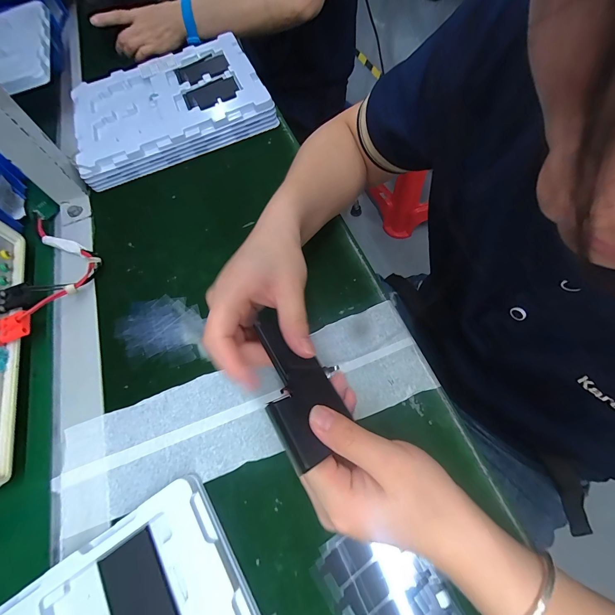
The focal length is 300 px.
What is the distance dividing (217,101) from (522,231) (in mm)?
415

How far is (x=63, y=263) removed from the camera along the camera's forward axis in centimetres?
37.5

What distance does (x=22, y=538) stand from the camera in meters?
0.322

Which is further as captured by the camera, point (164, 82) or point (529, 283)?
point (164, 82)

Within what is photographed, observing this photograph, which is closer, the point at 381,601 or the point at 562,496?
the point at 381,601

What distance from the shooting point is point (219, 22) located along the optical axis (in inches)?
18.78

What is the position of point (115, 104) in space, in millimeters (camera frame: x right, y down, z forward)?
(-289, -305, 455)

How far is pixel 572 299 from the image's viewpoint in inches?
8.03

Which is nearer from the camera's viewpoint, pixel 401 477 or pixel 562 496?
pixel 401 477

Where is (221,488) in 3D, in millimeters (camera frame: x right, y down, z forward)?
(-72, 150, 251)

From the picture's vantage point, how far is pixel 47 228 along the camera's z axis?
0.387m

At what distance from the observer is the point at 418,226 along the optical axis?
3.765 feet

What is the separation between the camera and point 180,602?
214 millimetres

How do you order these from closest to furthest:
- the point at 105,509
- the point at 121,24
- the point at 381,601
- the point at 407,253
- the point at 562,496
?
the point at 381,601
the point at 105,509
the point at 562,496
the point at 121,24
the point at 407,253

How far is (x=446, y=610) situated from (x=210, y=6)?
30.12 inches

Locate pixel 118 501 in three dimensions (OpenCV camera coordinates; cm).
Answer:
(-15.9, 16.3, 25.5)

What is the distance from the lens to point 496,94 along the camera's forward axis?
0.695 feet

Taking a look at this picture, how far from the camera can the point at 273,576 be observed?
22.2 centimetres

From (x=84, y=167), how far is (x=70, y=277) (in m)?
0.148

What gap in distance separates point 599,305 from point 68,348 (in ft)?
1.508

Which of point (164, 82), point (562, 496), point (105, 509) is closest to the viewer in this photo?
point (105, 509)

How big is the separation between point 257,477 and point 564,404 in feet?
0.812

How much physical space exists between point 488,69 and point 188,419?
36.1 centimetres
